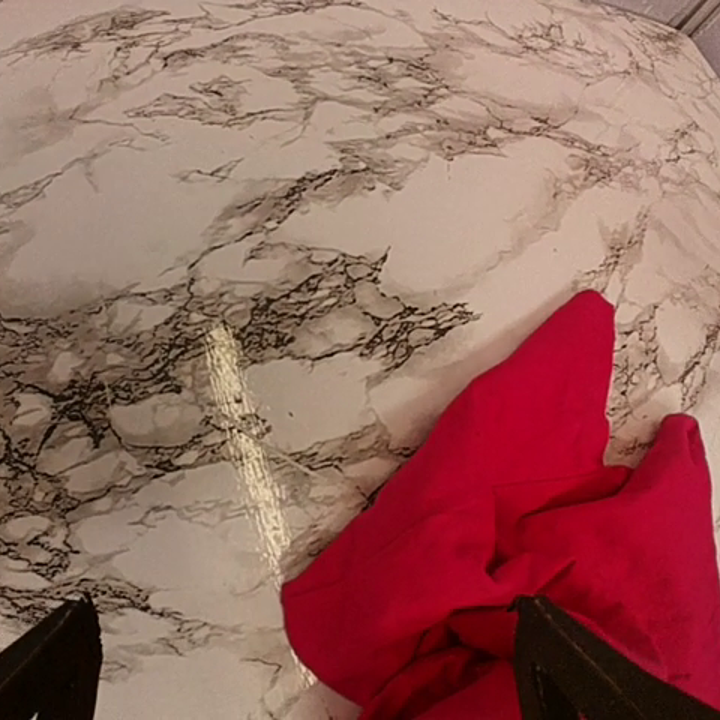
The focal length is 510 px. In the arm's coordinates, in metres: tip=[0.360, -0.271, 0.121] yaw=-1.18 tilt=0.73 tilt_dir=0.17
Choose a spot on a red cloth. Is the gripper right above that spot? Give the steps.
Red cloth: pixel (509, 509)
Spot straight below the gripper: (255, 571)
Offset right in the picture ≈ 0.117 m
Offset up in the picture ≈ 0.021 m
Picture right, in the arm's axes = (cos(yaw), sin(yaw)) = (cos(-1.18), sin(-1.18)) = (0.381, -0.925)
Picture up, in the arm's axes = (-sin(yaw), cos(yaw)) = (0.925, 0.381)
Move = offset right × picture right + offset up × picture up = 0.117 × (0.381, -0.925) + 0.021 × (0.925, 0.381) = (0.064, -0.100) m
New position = tip + move = (0.360, -0.271) + (0.064, -0.100) = (0.424, -0.371) m
Length of the move = √(0.064² + (-0.100)²) = 0.119 m
Lined up (within 0.02 m)? 0.119 ≥ 0.02, so no
